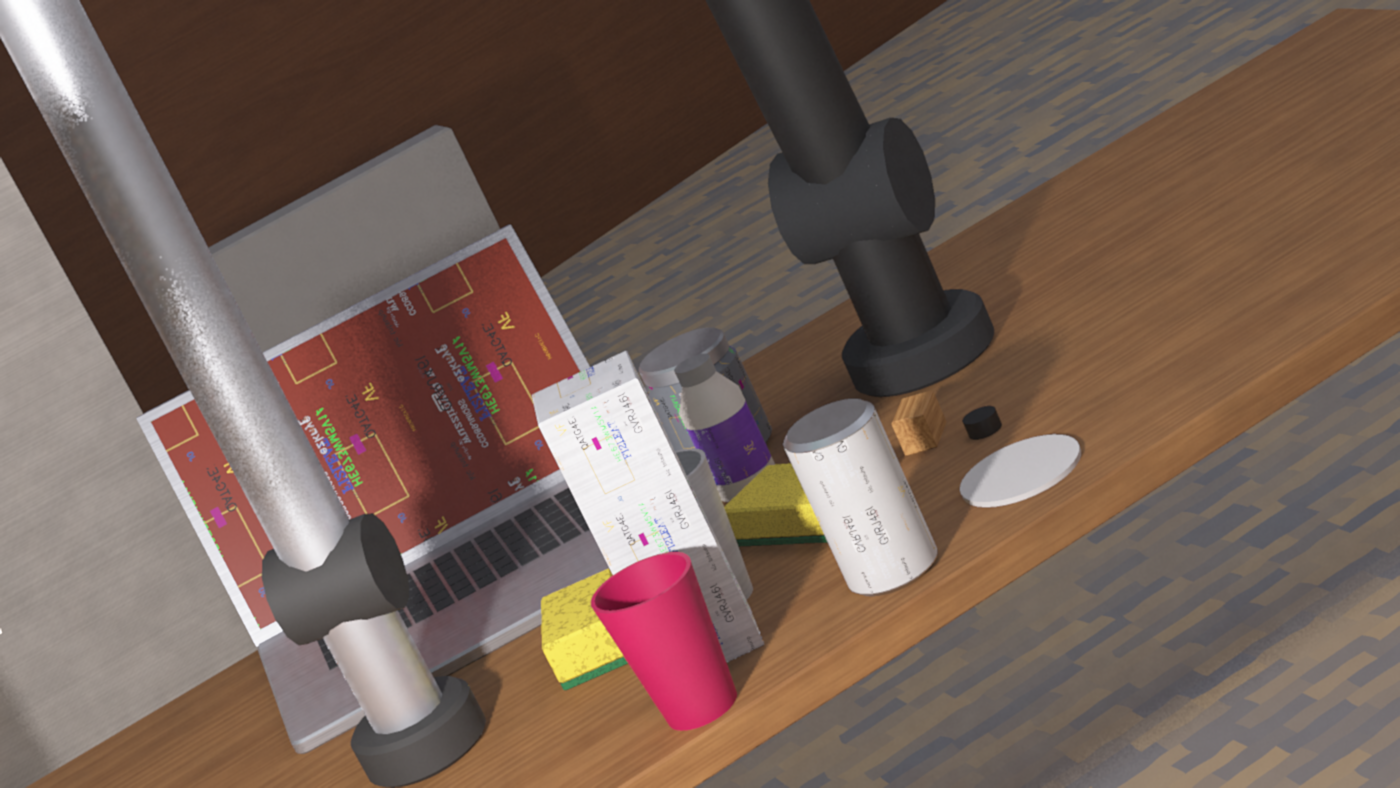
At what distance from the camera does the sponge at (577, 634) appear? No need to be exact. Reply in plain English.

Roughly 6 ft from the viewpoint.

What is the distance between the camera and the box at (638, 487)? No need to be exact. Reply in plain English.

It's roughly 5 ft from the lens.

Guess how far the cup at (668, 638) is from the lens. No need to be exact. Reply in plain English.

Around 5 ft.

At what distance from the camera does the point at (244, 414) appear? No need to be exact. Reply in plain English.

5 ft.

